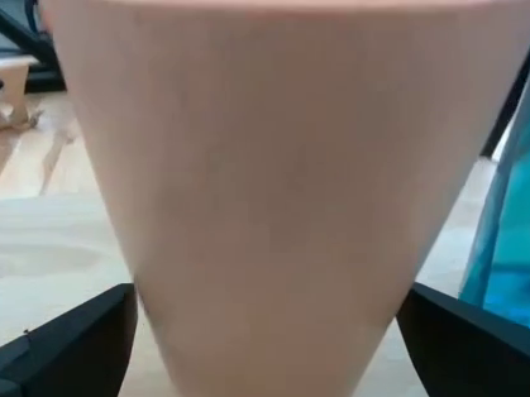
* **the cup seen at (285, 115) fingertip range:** 69 millimetres
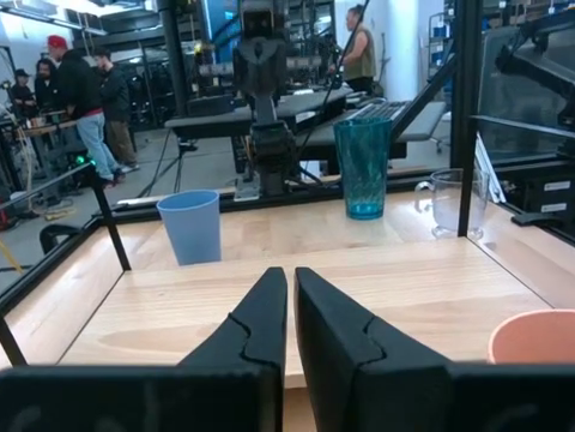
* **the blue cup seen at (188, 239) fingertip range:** 393 millimetres
